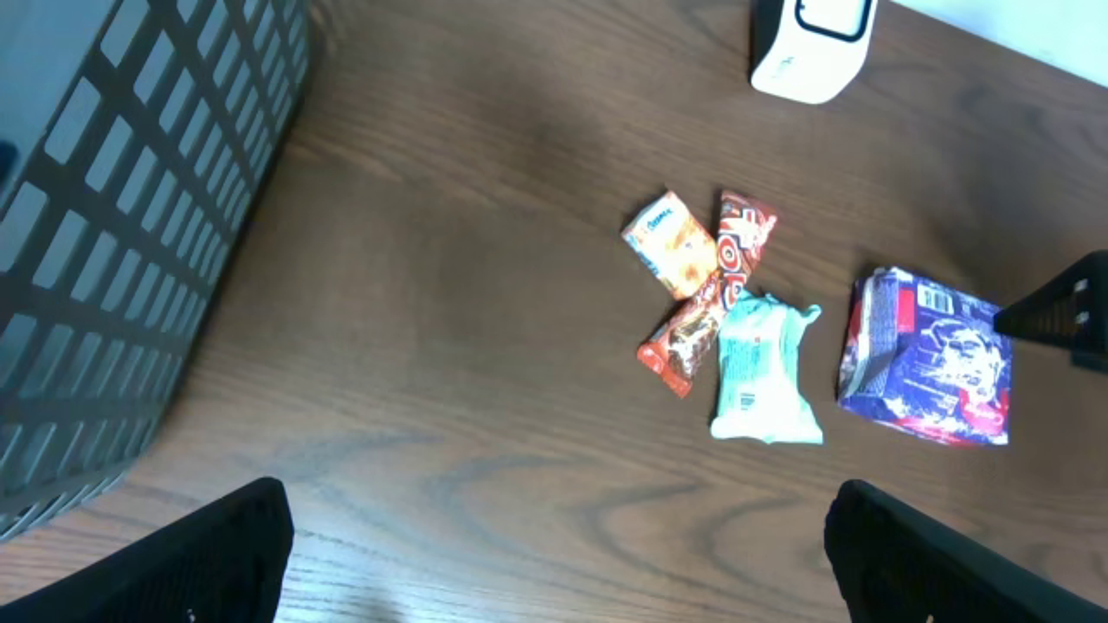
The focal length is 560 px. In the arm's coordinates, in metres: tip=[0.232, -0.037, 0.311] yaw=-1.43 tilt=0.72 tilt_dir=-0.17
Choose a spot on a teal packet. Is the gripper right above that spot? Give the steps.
Teal packet: at (764, 412)
Going straight down, the gripper lands at: (435, 456)
Gap right in the image ≈ 0.244 m
Gap up in the image ≈ 0.033 m
Image right, in the arm's axes = (cos(yaw), sin(yaw)) = (cos(-1.43), sin(-1.43)) = (0.140, -0.990)
Image up, in the arm's axes = (-sin(yaw), cos(yaw)) = (0.990, 0.140)
Move = gap right × image right + gap up × image up = 0.244 × (0.140, -0.990) + 0.033 × (0.990, 0.140) = (0.067, -0.237) m
Goal = tip + move = (0.232, -0.037) + (0.067, -0.237) = (0.299, -0.274) m
Length of the move = √(0.067² + (-0.237)²) = 0.246 m
Lined up (within 0.02 m)? 0.246 ≥ 0.02, so no
